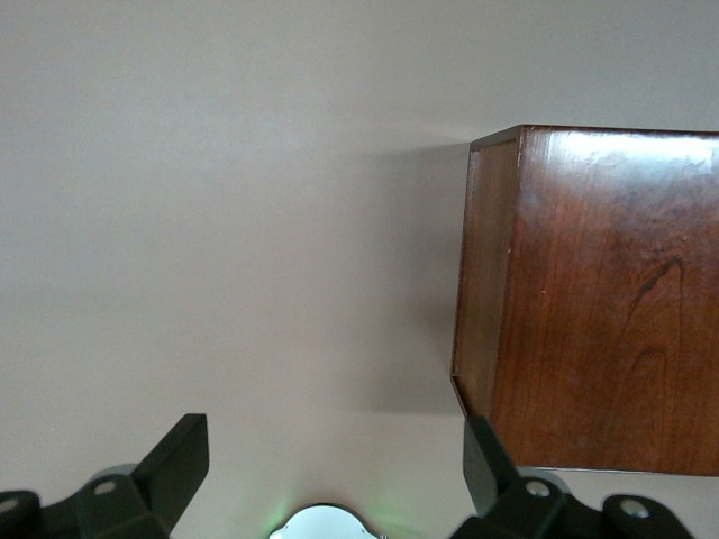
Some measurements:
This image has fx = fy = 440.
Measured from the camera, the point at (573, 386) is 43 cm away.
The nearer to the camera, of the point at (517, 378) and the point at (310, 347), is the point at (517, 378).
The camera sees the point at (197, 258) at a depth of 63 cm.
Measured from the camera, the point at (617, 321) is 42 cm away.
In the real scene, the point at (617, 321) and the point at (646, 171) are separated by 14 cm, point to point.
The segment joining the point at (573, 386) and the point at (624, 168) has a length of 21 cm.
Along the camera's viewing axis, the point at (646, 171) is 39 cm out.
